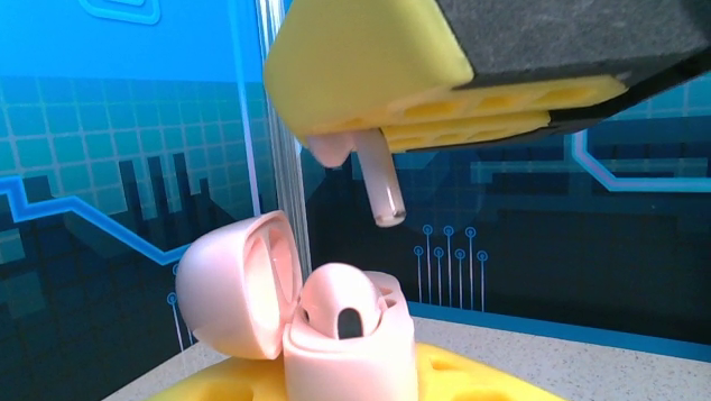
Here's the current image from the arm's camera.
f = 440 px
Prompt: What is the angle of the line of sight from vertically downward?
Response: 80°.

